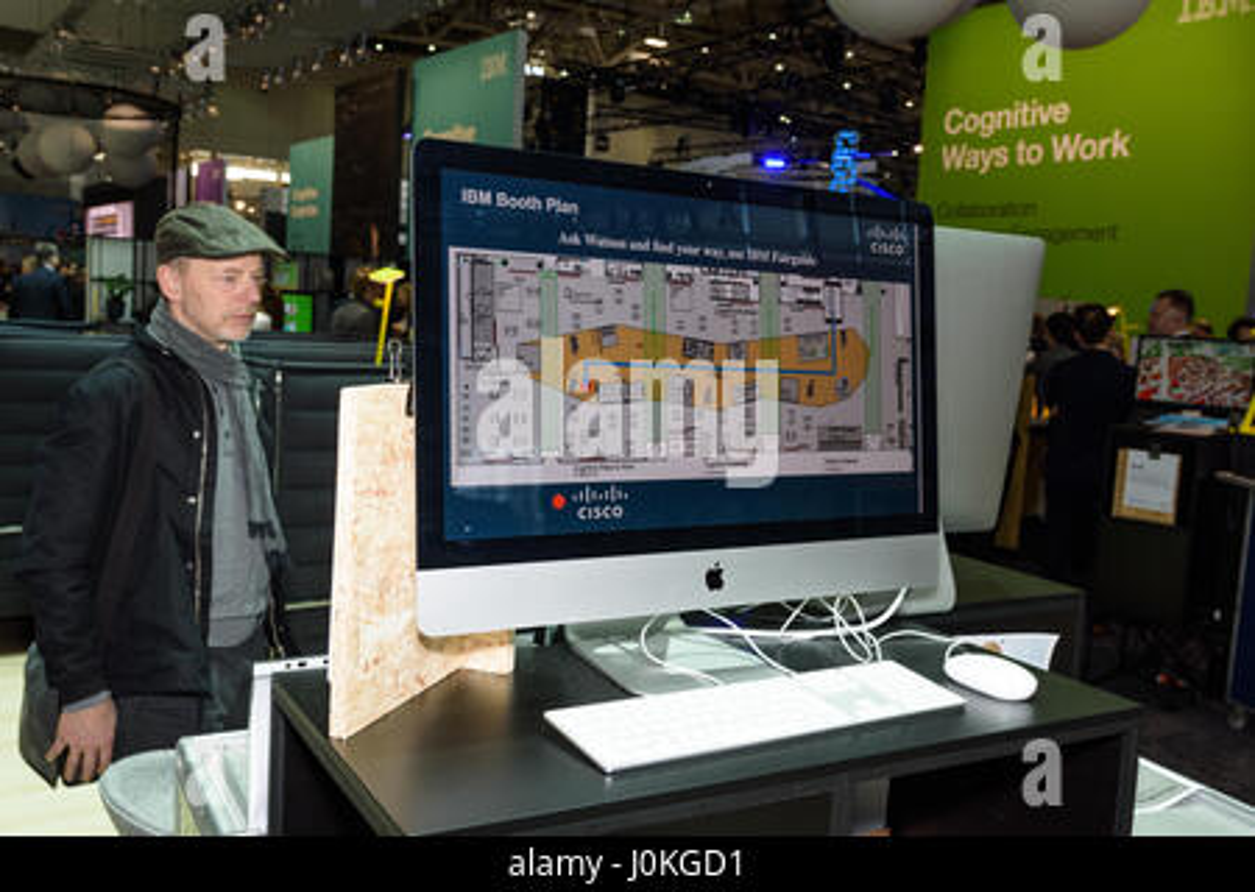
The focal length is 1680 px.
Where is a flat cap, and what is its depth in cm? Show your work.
Position in the image: (210, 235)
Edge pixels: (157, 229), (285, 252)
Size in pixels = sqrt((285 - 157)^2 + (252 - 229)^2) = 130 px
Real size: about 21.4 cm
Distance from the camera = focal length * real size / size in pixels = 1680 * 21.4 / 130 = 276.6 cm
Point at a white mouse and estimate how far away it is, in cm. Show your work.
Position in the image: (991, 675)
Edge pixels: (946, 662), (1036, 689)
Size in pixels = sqrt((1036 - 946)^2 + (689 - 662)^2) = 94 px
Real size: about 9.8 cm
Distance from the camera = focal length * real size / size in pixels = 1680 * 9.8 / 94 = 175.1 cm
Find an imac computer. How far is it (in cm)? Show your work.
Position in the image: (665, 391)
Edge pixels: (419, 363), (932, 425)
Size in pixels = sqrt((932 - 419)^2 + (425 - 363)^2) = 517 px
Real size: about 53.5 cm
Distance from the camera = focal length * real size / size in pixels = 1680 * 53.5 / 517 = 173.8 cm
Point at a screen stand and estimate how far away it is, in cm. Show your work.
Position in the image: (667, 648)
Edge pixels: (567, 642), (773, 670)
Size in pixels = sqrt((773 - 567)^2 + (670 - 642)^2) = 208 px
Real size: about 23.1 cm
Distance from the camera = focal length * real size / size in pixels = 1680 * 23.1 / 208 = 186.6 cm
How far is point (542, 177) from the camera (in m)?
1.685
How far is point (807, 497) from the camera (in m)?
1.856
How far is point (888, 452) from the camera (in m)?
1.925
